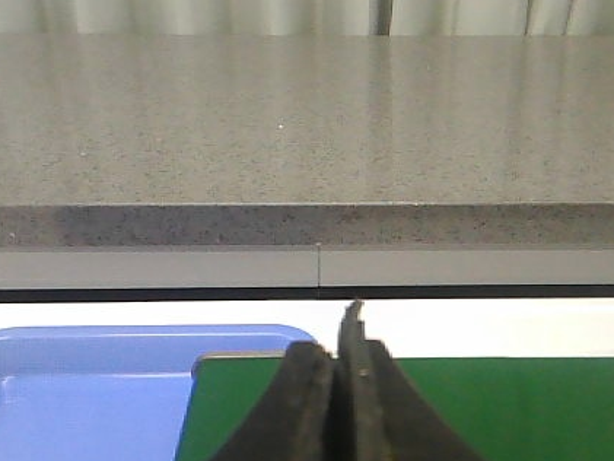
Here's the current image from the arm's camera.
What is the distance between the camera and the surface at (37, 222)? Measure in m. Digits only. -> 0.601
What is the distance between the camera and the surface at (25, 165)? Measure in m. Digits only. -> 0.672
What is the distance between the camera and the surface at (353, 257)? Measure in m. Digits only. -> 0.616
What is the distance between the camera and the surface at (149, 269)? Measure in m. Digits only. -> 0.627
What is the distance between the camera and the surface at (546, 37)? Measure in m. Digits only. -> 1.131
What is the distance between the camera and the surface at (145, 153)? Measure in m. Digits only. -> 0.696
